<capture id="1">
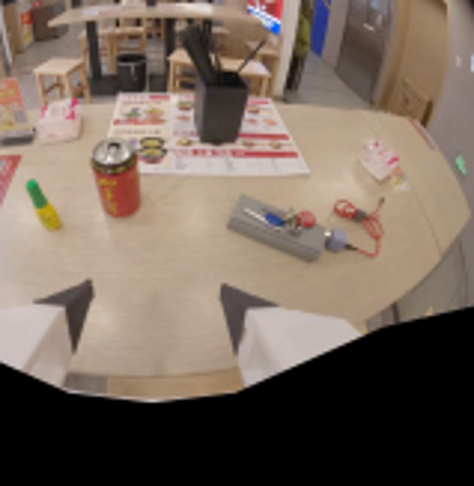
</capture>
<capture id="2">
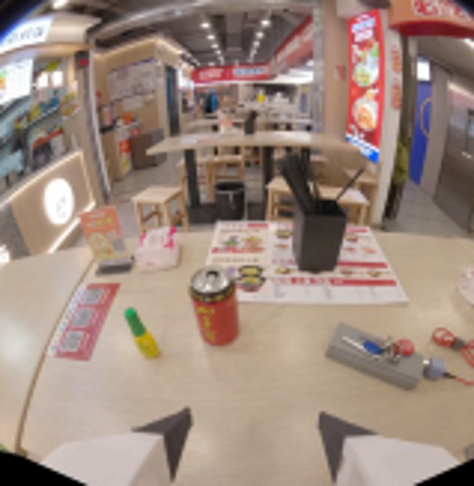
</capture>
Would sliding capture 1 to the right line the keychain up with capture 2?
yes
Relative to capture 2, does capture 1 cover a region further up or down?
down
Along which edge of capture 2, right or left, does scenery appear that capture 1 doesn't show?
left
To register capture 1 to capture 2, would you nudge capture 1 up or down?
down
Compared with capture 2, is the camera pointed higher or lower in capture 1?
lower
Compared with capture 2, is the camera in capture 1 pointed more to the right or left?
right
